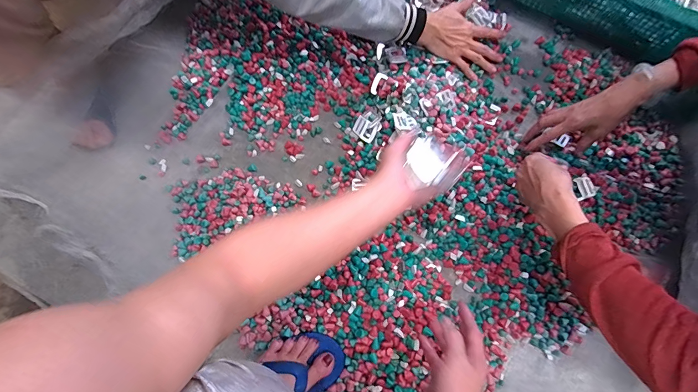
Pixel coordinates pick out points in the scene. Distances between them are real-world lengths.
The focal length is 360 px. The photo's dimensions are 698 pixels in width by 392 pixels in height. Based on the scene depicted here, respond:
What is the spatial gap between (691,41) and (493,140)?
287mm

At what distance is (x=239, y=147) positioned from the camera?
683 millimetres

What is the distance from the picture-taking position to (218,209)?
0.641m

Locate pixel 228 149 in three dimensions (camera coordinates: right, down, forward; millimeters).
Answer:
(-231, -89, 684)

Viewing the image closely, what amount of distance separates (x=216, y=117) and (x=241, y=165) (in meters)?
0.114

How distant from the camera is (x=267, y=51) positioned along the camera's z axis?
0.682 meters

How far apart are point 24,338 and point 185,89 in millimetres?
632

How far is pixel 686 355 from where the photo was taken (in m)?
0.314

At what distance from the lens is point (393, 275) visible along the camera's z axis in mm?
603

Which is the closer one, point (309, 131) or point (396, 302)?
point (396, 302)

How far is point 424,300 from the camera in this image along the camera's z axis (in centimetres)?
58.8

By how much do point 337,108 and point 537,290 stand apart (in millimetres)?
478

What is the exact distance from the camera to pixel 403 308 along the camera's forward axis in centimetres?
57.8

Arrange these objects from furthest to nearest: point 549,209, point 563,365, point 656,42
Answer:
1. point 656,42
2. point 563,365
3. point 549,209

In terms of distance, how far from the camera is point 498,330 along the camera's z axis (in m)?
0.593

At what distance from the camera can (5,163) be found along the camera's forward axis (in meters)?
0.618

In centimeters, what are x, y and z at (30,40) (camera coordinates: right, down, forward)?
(-44.4, -21.7, 49.9)

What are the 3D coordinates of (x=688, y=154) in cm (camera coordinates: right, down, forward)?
(60.4, -7.3, 63.6)

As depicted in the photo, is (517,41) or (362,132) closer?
(362,132)

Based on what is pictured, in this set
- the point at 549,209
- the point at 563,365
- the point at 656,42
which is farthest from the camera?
the point at 656,42

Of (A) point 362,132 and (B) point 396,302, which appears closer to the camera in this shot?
(B) point 396,302

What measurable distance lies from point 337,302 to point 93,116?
57.2 centimetres

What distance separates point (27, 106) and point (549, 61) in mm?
949
